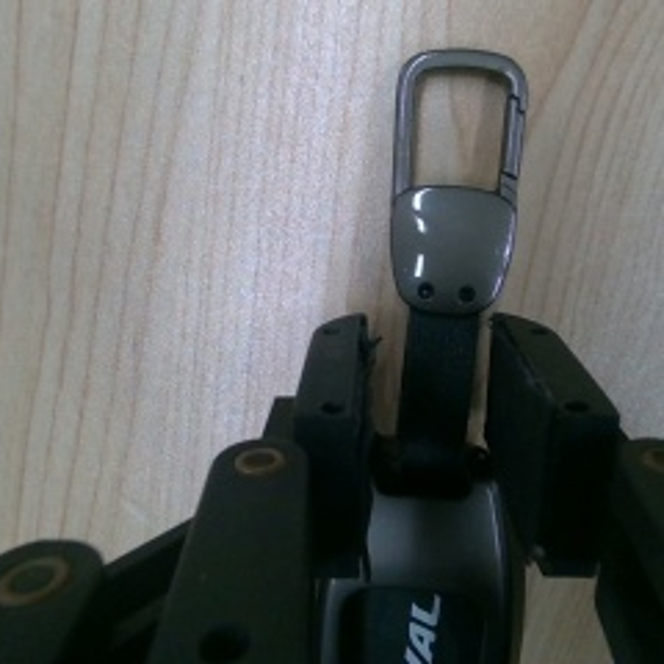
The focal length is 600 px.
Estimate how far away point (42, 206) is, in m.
0.112
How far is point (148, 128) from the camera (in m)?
0.107
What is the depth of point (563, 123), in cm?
10.2
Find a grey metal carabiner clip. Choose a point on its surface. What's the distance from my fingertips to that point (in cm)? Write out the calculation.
Where the fingertips would meet: at (419, 372), depth ≈ 11.4 cm
Grey metal carabiner clip: at (452, 219), depth ≈ 8.6 cm
Forward = object depth - fingertip depth = 8.6 - 11.4 = -2.8 cm
Right of the fingertips ≈ 0.2 cm
Down from the fingertips ≈ -2.4 cm
Straight-line distance = √(forward² + right² + down²) = √((-2.8)² + 0.2² + (-2.4)²) = 3.7 cm
